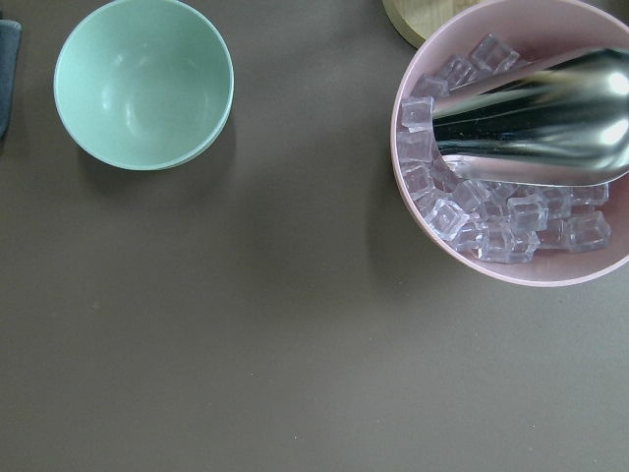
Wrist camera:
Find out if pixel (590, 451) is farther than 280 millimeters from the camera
Yes
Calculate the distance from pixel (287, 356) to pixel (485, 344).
168 millimeters
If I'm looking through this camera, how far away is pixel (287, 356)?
382 millimeters
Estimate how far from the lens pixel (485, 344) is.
385 millimeters
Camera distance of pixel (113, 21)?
352 millimeters
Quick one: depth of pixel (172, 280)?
386 millimeters
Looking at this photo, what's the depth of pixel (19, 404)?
376 millimeters
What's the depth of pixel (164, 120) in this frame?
388 millimeters
